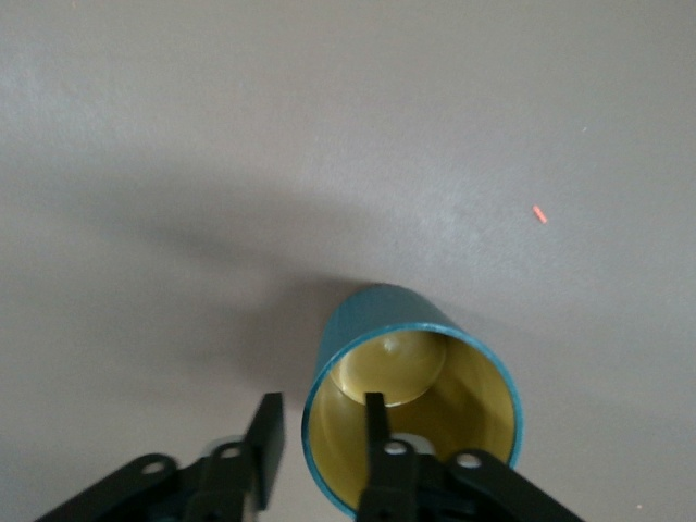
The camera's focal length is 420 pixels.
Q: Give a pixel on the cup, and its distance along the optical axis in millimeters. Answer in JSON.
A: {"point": [376, 321], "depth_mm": 161}
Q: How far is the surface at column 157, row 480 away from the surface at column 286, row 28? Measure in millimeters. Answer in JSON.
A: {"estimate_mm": 217}
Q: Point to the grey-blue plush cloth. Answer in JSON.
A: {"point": null}
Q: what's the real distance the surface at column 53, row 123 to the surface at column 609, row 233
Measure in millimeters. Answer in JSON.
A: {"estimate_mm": 316}
